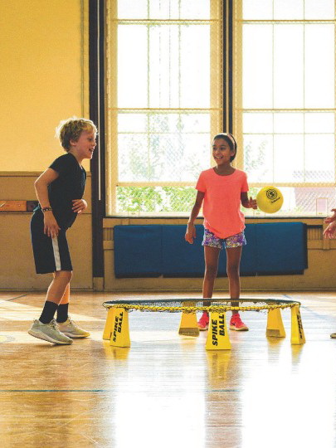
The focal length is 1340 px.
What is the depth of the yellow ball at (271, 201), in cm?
840.5
